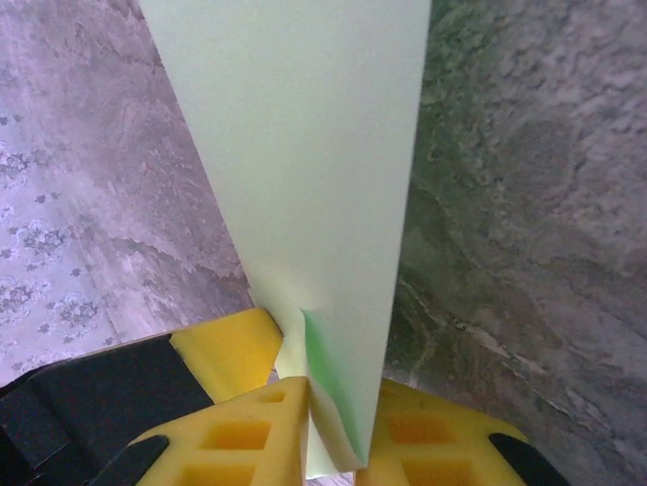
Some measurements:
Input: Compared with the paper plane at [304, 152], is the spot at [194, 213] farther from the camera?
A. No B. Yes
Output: B.
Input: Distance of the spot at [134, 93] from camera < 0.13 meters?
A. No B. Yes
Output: A.
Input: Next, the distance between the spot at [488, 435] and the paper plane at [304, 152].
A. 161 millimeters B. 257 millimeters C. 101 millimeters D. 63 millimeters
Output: D.
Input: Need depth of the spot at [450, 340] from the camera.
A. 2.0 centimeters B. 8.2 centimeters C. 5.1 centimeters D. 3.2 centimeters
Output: B.
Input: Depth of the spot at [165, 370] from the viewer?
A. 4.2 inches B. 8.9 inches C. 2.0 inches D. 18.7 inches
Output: A.
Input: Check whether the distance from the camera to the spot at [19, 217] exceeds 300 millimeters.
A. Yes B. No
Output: A.
